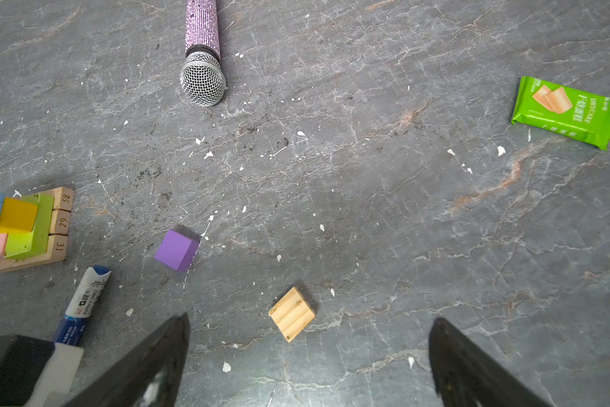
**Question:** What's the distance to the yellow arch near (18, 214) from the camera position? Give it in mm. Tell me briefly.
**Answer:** The z-distance from the camera to the yellow arch near (18, 214) is 243 millimeters.

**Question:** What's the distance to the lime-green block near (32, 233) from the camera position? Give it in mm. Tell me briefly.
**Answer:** The z-distance from the camera to the lime-green block near (32, 233) is 252 millimeters.

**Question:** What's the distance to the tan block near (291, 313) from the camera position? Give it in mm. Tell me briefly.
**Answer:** The z-distance from the camera to the tan block near (291, 313) is 211 millimeters.

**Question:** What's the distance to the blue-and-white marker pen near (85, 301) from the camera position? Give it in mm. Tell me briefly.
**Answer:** The z-distance from the camera to the blue-and-white marker pen near (85, 301) is 235 millimeters.

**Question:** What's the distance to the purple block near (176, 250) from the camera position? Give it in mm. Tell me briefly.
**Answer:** The z-distance from the camera to the purple block near (176, 250) is 241 millimeters.

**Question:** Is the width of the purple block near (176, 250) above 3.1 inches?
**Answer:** No.

